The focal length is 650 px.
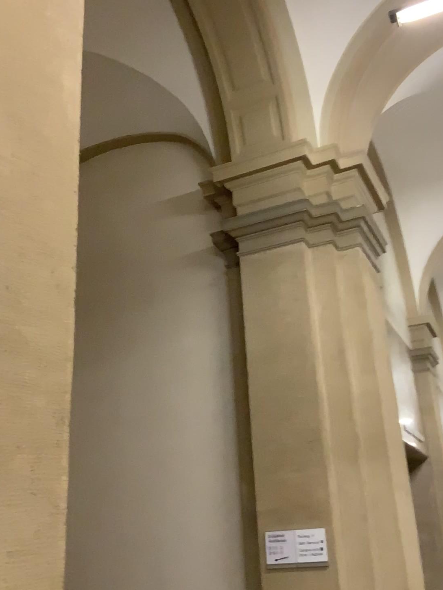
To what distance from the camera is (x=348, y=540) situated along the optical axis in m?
4.36

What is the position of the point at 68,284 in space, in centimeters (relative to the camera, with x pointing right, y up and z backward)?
(-37, 3, -160)

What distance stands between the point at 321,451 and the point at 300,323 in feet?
3.12

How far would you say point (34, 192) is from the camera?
5.10 ft

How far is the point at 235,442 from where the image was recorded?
16.2ft

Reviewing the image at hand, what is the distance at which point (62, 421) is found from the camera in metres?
1.46

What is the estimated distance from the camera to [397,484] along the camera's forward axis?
454 centimetres

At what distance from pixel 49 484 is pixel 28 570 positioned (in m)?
0.17

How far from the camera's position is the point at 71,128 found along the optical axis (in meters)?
1.74

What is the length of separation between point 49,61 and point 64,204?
1.34ft

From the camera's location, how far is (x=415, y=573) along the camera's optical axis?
4350mm

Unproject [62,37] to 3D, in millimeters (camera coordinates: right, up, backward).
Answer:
(-438, 710, -1819)

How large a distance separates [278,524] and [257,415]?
0.78 m

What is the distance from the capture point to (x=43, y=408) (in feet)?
4.68

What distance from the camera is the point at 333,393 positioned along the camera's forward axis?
470 cm

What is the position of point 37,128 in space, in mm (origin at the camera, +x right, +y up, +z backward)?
(-452, 410, -1626)
